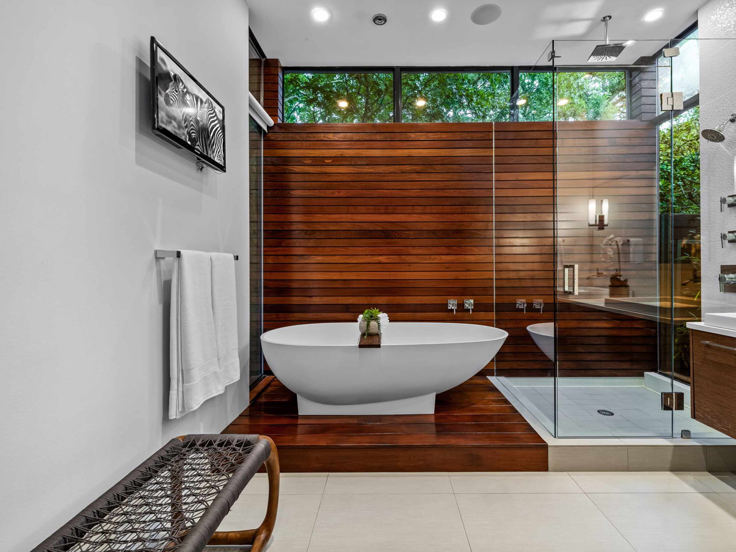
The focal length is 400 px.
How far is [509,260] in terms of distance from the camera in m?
3.46

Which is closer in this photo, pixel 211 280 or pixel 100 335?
pixel 100 335

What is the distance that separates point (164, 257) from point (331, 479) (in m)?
1.52

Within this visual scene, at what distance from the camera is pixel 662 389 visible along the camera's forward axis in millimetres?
2431

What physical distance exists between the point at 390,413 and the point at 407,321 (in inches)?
48.4

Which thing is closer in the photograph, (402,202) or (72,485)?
(72,485)

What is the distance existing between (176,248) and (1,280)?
97 cm

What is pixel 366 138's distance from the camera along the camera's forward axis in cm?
398

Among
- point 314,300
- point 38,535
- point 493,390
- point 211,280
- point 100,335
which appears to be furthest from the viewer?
point 314,300

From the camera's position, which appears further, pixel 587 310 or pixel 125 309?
pixel 587 310

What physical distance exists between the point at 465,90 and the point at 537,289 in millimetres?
2301

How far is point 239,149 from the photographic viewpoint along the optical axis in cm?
303

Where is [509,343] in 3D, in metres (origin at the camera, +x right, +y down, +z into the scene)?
(1.17, 0.55, 3.23)

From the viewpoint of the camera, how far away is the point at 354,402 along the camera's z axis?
2.83 metres

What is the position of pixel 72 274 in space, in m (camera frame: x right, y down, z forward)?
(-0.98, 0.00, 1.36)

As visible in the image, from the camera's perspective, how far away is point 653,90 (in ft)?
7.96

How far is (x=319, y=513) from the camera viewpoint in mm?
1992

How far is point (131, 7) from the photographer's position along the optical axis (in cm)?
172

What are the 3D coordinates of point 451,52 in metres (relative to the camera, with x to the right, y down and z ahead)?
(0.79, -2.09, 3.72)

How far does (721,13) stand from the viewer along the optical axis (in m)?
2.82

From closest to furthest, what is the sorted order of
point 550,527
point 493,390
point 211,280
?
point 550,527 < point 211,280 < point 493,390

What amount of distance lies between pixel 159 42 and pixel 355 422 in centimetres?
241

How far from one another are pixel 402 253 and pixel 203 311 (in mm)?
2266
